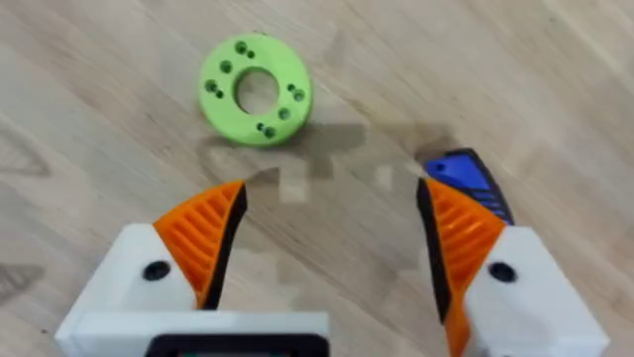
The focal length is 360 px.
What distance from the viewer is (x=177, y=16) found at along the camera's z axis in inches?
11.58

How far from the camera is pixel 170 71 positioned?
0.298 metres

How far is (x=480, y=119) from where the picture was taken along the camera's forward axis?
0.326 m

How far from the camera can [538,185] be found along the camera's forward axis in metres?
0.336

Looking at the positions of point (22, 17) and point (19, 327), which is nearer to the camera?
point (22, 17)

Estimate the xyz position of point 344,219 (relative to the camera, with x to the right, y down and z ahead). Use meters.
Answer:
(0.020, 0.041, 0.323)

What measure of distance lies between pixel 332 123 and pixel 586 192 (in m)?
0.250

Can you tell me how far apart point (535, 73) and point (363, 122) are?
0.164m

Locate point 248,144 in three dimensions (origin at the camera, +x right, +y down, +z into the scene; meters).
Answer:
(-0.059, -0.023, 0.291)

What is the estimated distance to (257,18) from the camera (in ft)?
0.985

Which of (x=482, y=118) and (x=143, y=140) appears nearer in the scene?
(x=143, y=140)

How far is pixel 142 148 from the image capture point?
30.1cm

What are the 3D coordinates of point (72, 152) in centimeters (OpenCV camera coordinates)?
(-20.4, -1.7, 29.7)

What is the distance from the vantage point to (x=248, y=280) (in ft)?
1.050

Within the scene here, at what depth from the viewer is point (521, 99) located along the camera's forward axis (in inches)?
12.89

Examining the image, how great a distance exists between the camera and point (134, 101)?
297 mm

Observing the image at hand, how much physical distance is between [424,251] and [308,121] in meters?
0.158

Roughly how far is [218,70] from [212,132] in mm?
52

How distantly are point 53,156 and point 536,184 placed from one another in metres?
0.421

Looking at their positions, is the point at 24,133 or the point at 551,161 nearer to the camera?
the point at 24,133

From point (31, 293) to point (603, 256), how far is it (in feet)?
1.702
